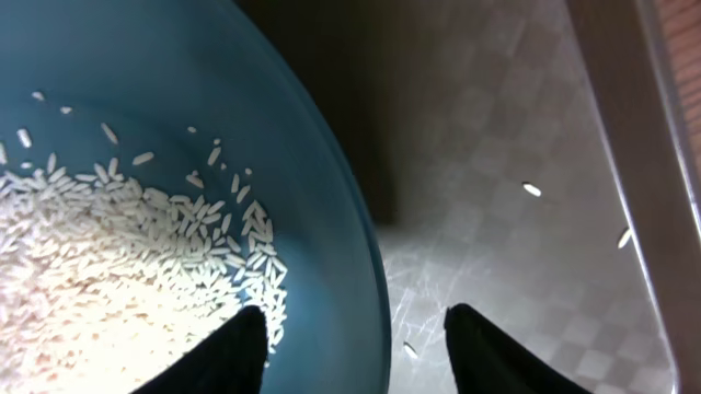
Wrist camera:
The spot at (328, 108) sits 11.8 cm from the camera.
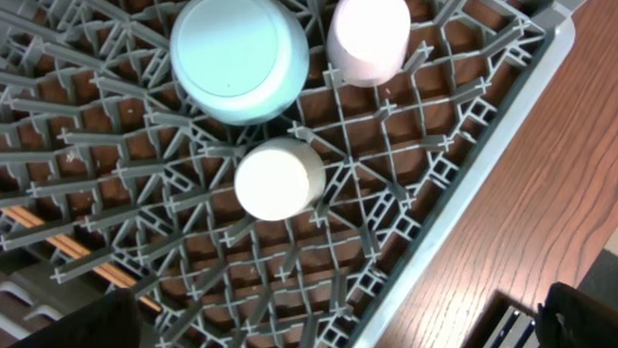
The spot at (427, 132) sits 40.1 cm from the camera.
